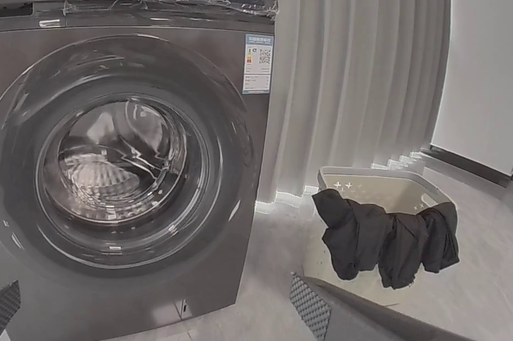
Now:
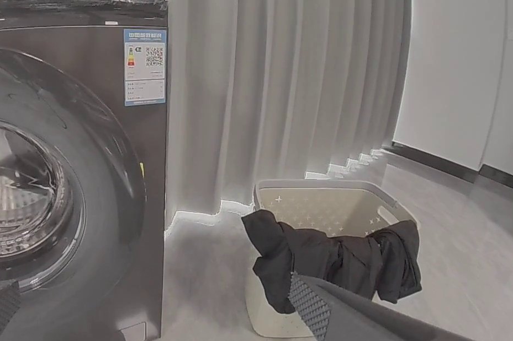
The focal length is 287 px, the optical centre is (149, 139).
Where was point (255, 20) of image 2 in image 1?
[313, 26]
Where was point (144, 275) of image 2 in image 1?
[236, 240]
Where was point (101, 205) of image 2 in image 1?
[221, 172]
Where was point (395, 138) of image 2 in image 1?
[433, 142]
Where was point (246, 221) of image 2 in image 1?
[316, 198]
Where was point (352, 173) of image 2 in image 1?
[394, 171]
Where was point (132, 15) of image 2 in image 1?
[253, 23]
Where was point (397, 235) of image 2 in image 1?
[440, 213]
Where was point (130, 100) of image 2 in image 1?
[246, 89]
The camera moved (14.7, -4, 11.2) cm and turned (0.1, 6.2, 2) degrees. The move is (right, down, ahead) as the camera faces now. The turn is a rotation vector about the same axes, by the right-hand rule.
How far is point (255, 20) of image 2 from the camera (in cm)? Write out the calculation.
Match in image 1: (313, 26)
Lens distortion: too large to triangulate
Depth ≈ 99.2 cm
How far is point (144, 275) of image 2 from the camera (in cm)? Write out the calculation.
Match in image 1: (236, 240)
Lens distortion: too large to triangulate
Depth ≈ 52.6 cm
